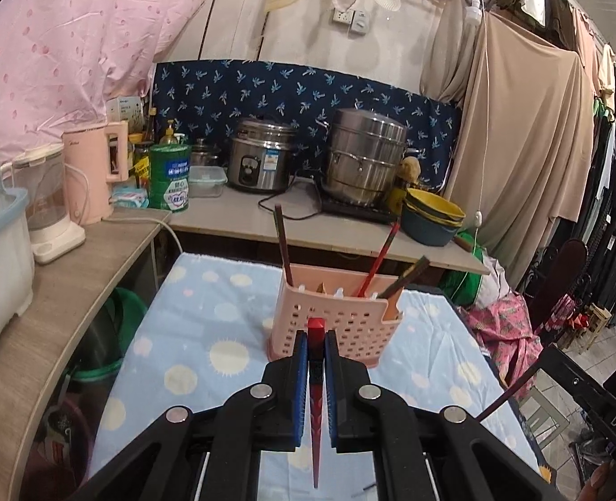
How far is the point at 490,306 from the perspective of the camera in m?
0.908

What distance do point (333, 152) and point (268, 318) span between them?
636mm

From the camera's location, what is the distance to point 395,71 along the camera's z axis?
43.41 inches

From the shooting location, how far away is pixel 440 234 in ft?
2.823

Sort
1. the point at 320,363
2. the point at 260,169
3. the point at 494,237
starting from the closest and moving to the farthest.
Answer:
1. the point at 320,363
2. the point at 260,169
3. the point at 494,237

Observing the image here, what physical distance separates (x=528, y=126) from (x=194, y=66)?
61.77 inches

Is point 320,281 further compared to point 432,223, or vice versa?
point 432,223

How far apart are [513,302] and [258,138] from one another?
1188 millimetres

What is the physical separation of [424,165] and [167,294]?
3.759ft

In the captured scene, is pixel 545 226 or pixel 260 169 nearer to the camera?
pixel 260 169

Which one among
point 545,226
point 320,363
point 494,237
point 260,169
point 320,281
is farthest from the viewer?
point 494,237

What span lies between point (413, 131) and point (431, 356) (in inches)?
41.12

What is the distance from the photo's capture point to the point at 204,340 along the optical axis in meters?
0.387

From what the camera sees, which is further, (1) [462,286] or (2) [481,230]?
(2) [481,230]

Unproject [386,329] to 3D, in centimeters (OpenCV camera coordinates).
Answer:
(11.6, 11.5, 38.2)

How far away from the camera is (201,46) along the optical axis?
3.152 feet

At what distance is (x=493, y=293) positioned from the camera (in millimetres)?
934

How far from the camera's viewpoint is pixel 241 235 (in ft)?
2.307

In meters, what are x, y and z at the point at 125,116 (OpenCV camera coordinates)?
(-0.735, -0.550, 0.836)

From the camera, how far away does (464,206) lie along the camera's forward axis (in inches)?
45.90

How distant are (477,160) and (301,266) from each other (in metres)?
1.133

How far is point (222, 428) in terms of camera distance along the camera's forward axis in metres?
0.059

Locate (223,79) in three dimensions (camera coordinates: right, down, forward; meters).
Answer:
(-0.367, -0.741, 0.984)
